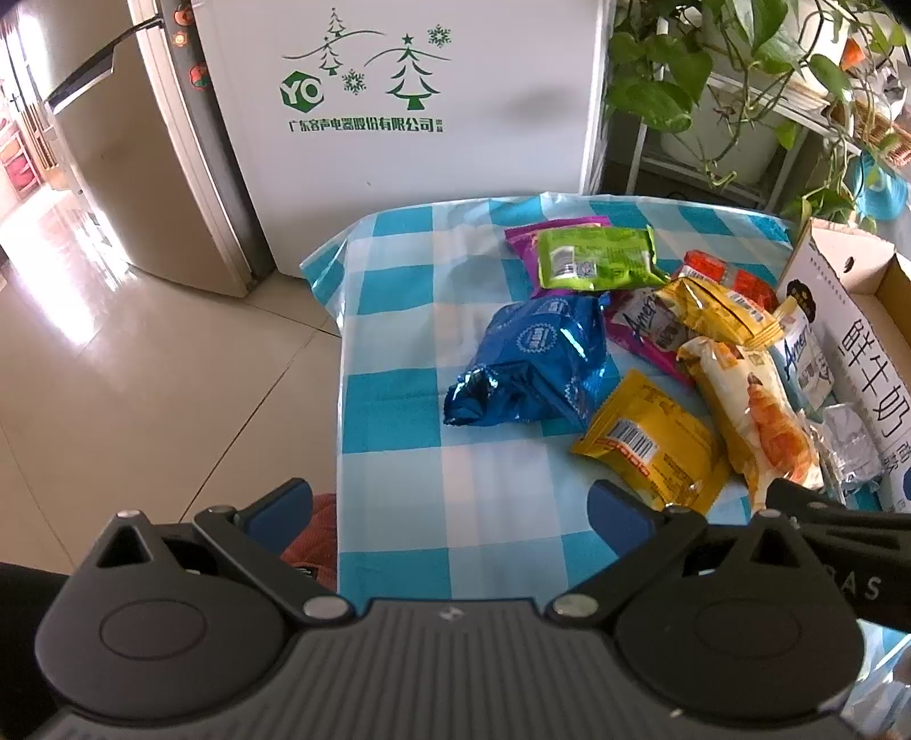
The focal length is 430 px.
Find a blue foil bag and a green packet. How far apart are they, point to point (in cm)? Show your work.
Blue foil bag: at (539, 363), depth ~ 18.6 cm
Green packet: at (593, 258), depth ~ 24.2 cm
Gap across the image ~ 8.3 cm
Depth gap = 24.2 - 18.6 = 5.6 cm
Distance = sqrt(gap across the image**2 + depth gap**2) = sqrt(8.3**2 + 5.6**2) = 10.0 cm
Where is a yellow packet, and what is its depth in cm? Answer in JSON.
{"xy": [653, 443], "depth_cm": 19.9}
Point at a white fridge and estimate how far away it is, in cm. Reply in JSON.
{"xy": [356, 109], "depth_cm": 40.2}
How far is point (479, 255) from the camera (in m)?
0.33
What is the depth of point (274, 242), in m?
0.66
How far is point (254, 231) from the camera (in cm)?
67.5
